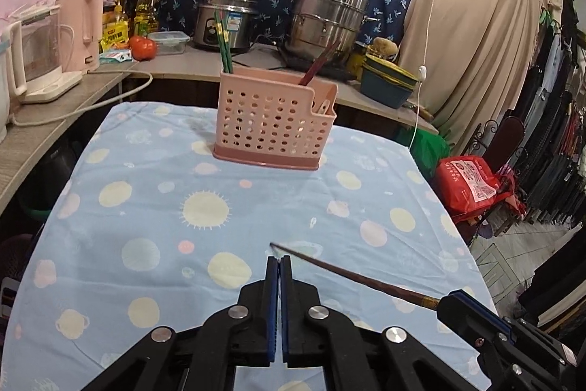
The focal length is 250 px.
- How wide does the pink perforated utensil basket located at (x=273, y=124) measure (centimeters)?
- 18.1 centimeters
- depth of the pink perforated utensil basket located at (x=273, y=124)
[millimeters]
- 368 millimeters
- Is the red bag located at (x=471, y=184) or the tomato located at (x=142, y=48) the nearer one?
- the tomato
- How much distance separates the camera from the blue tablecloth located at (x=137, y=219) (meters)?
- 0.282 meters
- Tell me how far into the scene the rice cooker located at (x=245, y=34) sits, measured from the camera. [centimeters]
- 82.7 centimeters
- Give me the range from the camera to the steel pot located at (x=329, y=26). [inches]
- 27.9 inches
